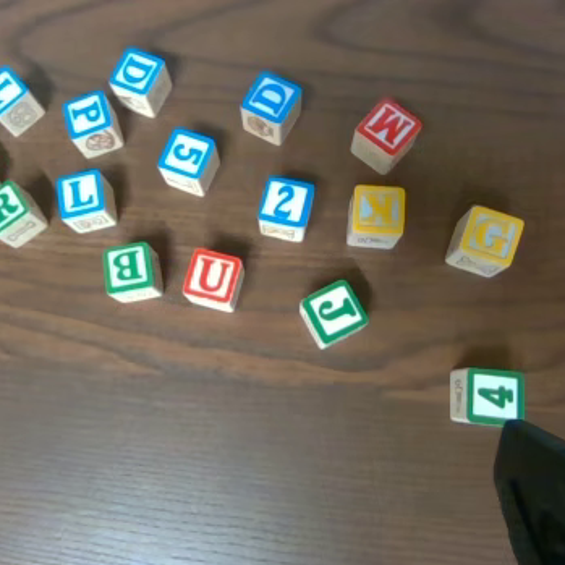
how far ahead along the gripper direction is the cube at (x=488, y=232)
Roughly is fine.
22 cm

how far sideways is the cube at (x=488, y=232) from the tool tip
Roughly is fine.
16 cm right

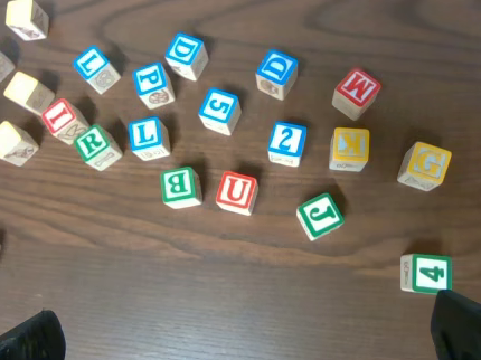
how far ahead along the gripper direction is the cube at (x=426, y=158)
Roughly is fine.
22 cm

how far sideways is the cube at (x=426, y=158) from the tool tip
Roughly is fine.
16 cm right

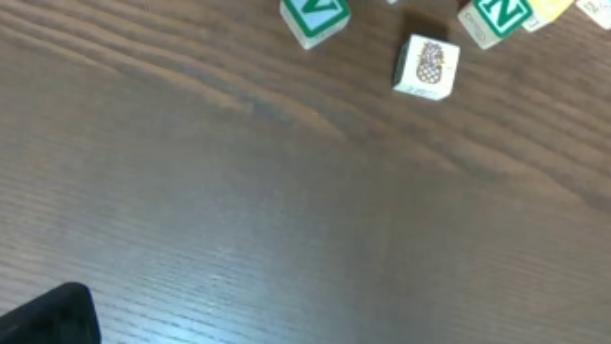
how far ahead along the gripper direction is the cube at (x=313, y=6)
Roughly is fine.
26 cm

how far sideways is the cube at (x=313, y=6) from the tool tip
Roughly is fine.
4 cm left

